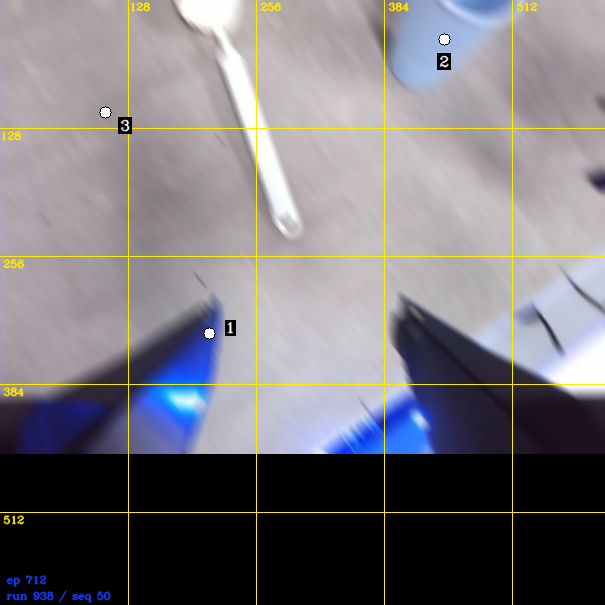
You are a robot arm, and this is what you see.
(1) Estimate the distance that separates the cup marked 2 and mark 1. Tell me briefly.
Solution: 0.304 m or so.
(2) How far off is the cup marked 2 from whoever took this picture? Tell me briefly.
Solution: Looks like 0.331 m.
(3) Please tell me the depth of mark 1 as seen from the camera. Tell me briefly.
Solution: The depth is 0.120 m.
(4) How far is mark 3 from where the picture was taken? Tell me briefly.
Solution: Its depth is about 0.356 m.
